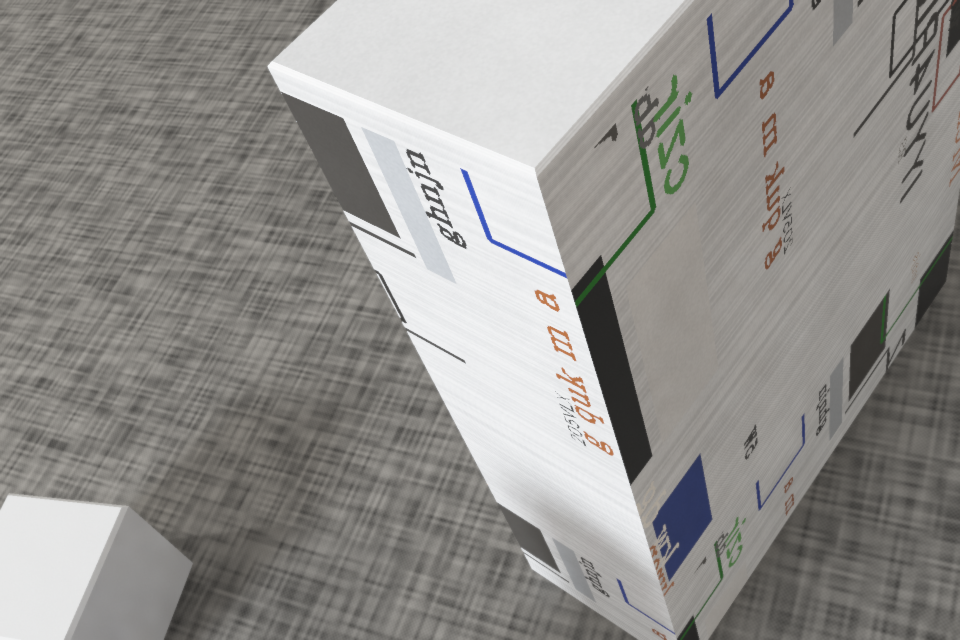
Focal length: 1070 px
Prompt: Please identify which of the spot at pixel (103,51) and the spot at pixel (705,520) is nearest the camera.
Response: The spot at pixel (705,520).

Prompt: If you measured straight from the spot at pixel (499,470) to the spot at pixel (103,51) with a ruler, what would you get? Roughly is fine.
Response: 42 centimetres.

Prompt: So how far away from us is the spot at pixel (499,470) in this picture? Roughly is fine.
Response: 28 centimetres.

Prompt: Say the depth of the spot at pixel (801,534). Roughly is fine.
Response: 33 centimetres.

Prompt: What is the distance between the spot at pixel (835,375) and the spot at pixel (935,222), measured point to point? Roughly is fine.
Response: 6 centimetres.

Prompt: Report the depth value at the spot at pixel (835,375). Roughly is fine.
Response: 31 centimetres.

Prompt: Depth to the spot at pixel (101,588), please. Roughly is fine.
Response: 33 centimetres.

